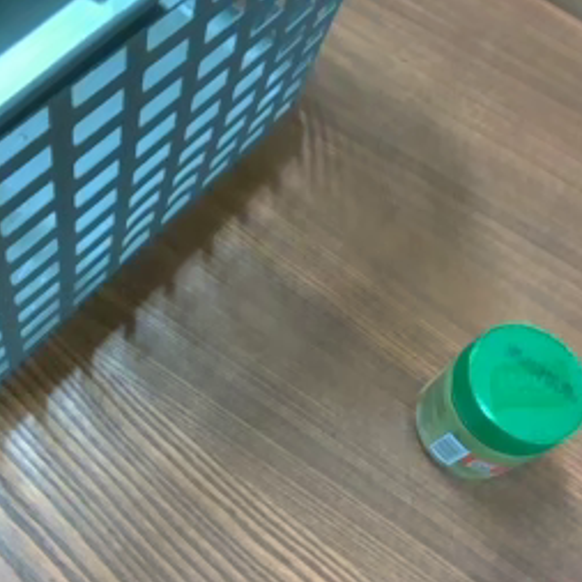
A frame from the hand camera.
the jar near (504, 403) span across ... 61 millimetres
